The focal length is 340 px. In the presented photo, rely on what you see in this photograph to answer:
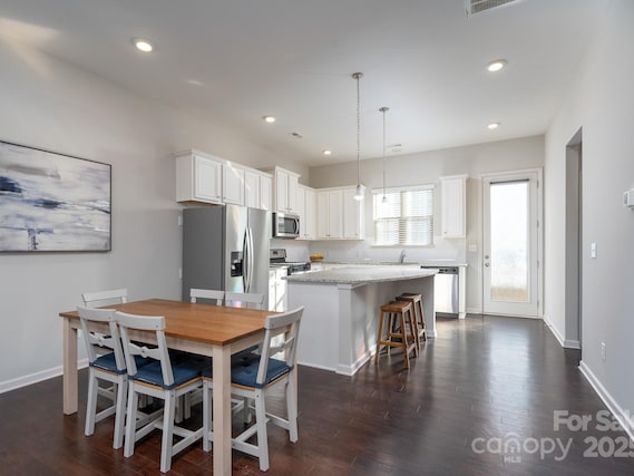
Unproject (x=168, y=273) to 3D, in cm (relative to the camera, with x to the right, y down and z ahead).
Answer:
(-182, 44, 421)

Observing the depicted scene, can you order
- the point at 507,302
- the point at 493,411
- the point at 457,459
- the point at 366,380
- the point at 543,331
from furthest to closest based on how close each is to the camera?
the point at 507,302, the point at 543,331, the point at 366,380, the point at 493,411, the point at 457,459

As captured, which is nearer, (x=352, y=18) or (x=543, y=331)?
(x=352, y=18)

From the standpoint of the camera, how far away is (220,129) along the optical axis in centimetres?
503

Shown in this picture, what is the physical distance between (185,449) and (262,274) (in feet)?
9.35

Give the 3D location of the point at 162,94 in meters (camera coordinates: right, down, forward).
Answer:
(-1.77, -1.64, 3.91)

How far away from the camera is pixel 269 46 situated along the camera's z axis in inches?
118

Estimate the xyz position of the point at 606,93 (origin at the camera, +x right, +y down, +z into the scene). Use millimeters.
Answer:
(2201, -1101, 2654)

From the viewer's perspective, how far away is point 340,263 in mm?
6628

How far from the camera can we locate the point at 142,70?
3.39 m

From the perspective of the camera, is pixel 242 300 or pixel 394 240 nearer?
pixel 242 300

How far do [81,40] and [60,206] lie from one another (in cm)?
145

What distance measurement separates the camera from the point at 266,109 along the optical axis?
14.5ft

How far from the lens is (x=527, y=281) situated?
5.71 meters

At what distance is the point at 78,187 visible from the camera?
10.7 ft

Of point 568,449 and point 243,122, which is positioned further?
point 243,122

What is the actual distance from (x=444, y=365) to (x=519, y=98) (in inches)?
127

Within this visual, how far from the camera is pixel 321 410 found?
2508mm

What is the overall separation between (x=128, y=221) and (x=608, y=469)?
14.3ft

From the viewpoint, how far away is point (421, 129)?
5235 millimetres

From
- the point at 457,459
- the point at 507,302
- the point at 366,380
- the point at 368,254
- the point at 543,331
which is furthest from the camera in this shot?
the point at 368,254

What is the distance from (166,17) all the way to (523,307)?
6184 millimetres

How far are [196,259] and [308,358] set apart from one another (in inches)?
74.1
